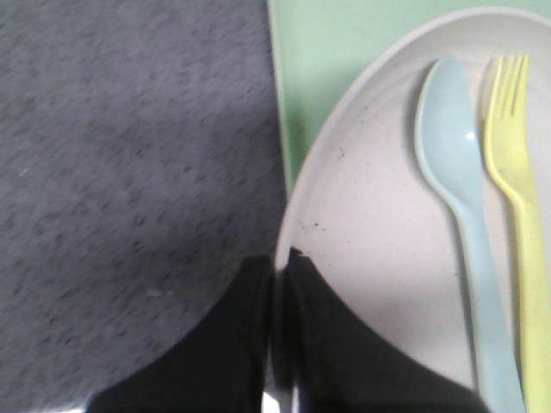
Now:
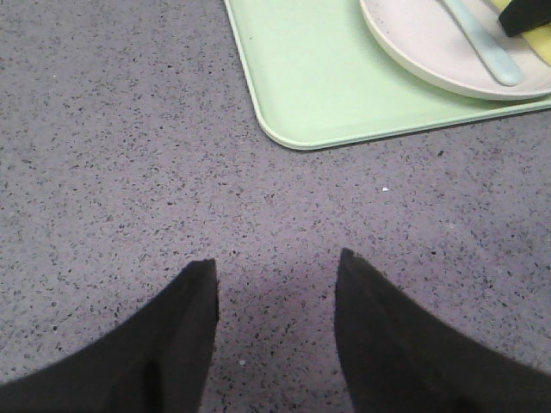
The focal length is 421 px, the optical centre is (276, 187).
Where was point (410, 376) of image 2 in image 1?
on the gripper
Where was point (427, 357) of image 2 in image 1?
on the gripper
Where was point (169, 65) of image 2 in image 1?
[184, 166]
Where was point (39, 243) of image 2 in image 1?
out of view
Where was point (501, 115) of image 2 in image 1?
out of view
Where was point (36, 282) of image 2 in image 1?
out of view
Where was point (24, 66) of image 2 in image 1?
out of view
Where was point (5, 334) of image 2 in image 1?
out of view
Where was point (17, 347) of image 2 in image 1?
out of view
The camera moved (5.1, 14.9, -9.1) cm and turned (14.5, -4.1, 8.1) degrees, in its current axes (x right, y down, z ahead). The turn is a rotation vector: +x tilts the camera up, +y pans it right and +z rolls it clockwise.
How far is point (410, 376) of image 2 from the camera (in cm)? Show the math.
Match in image 1: it moves with the camera, so can't triangulate
Estimated depth ≈ 7.0 cm
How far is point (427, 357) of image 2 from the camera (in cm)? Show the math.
Match in image 1: it moves with the camera, so can't triangulate
Estimated depth ≈ 6.9 cm
